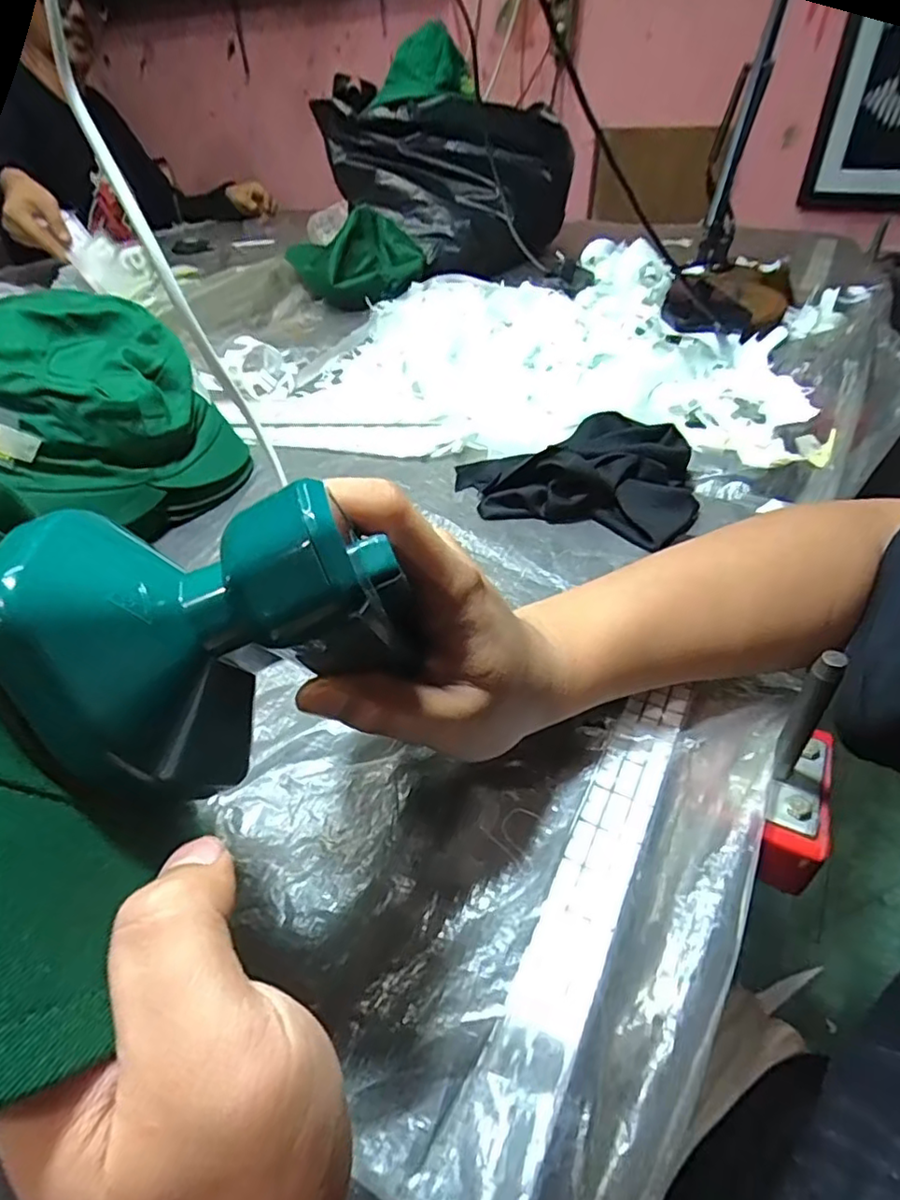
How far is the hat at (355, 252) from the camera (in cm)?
88.7
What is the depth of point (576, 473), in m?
0.465
